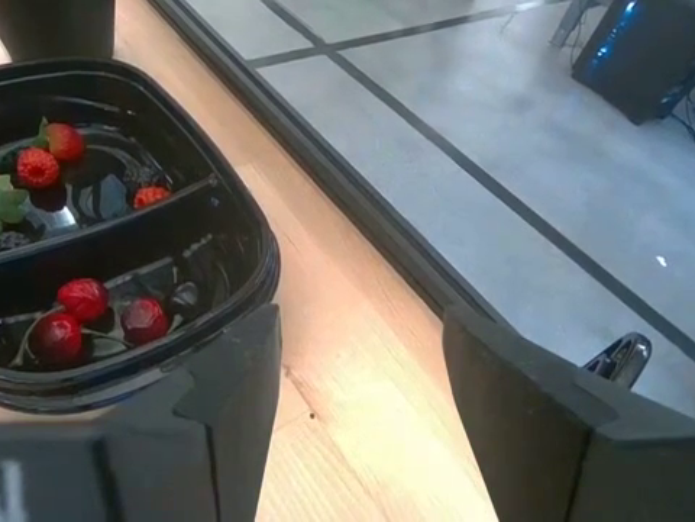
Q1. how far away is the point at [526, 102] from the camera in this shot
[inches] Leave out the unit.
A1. 90.8

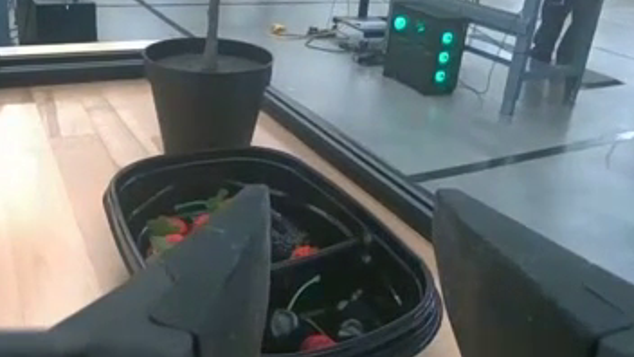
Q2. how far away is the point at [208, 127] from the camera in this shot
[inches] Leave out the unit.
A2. 20.2

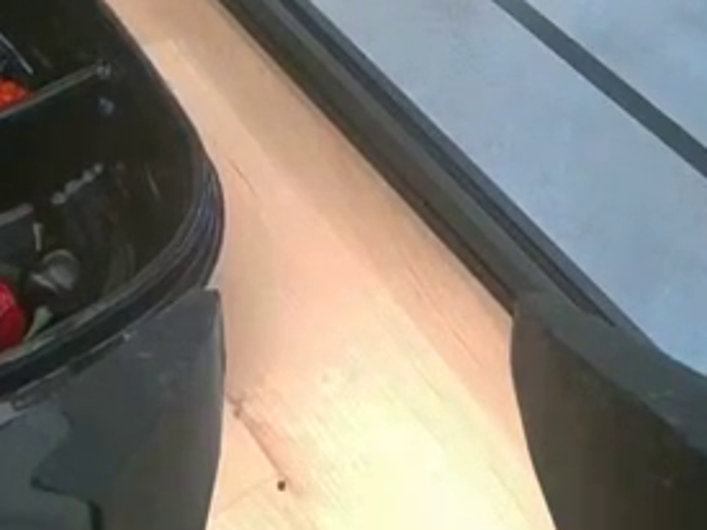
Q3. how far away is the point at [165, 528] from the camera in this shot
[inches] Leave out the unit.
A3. 3.1

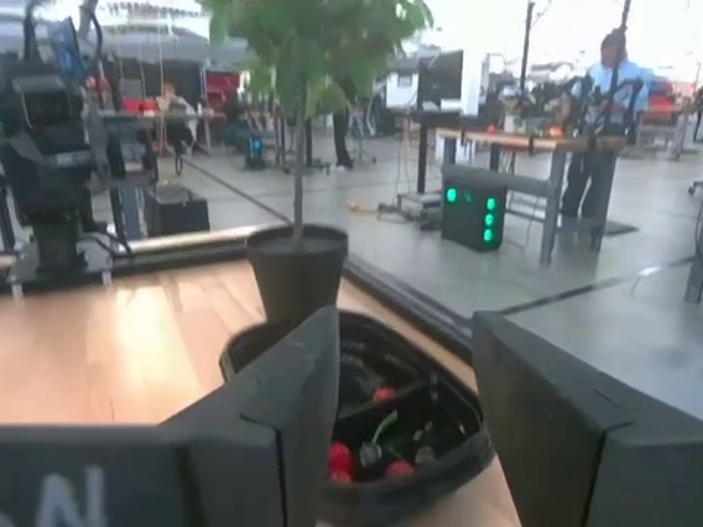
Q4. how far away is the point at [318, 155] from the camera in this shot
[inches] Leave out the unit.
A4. 224.7

